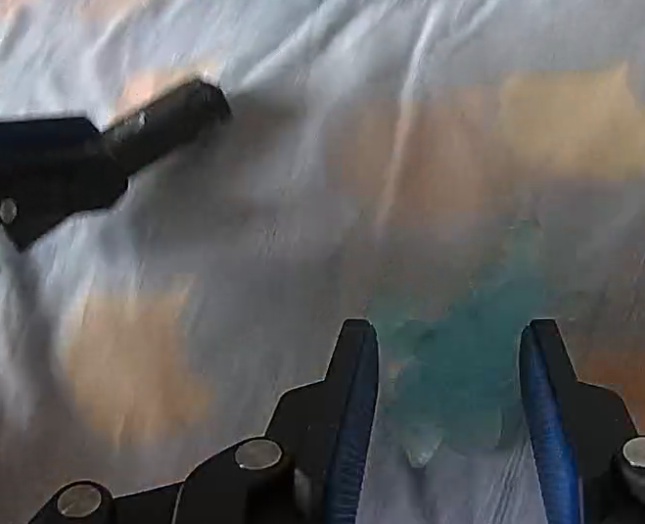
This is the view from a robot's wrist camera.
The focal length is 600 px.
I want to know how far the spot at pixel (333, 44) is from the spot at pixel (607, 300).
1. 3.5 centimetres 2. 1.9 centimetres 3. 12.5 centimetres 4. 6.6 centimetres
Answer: 3.
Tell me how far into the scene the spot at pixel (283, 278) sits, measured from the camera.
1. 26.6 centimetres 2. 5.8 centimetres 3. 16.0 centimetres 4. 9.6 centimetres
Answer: 3.
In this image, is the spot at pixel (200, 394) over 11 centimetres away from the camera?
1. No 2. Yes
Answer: 2.
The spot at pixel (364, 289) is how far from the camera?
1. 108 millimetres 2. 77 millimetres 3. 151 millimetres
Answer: 3.
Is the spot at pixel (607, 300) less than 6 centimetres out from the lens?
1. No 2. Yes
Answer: 1.
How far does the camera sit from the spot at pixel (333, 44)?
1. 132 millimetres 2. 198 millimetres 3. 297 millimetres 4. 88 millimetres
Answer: 2.
